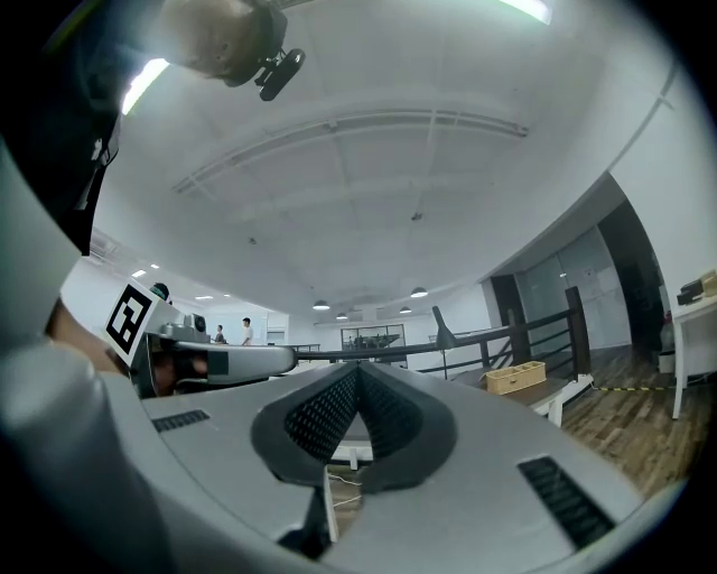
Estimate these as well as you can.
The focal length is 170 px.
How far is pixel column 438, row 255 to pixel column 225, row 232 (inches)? 242.0 inches
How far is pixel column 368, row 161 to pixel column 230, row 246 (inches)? 138.8 inches
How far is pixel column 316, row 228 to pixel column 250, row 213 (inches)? 58.4 inches
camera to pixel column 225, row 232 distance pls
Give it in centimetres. 320.0 centimetres
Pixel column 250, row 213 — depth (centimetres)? 307.1 centimetres
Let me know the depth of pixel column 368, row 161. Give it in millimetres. 2348 millimetres
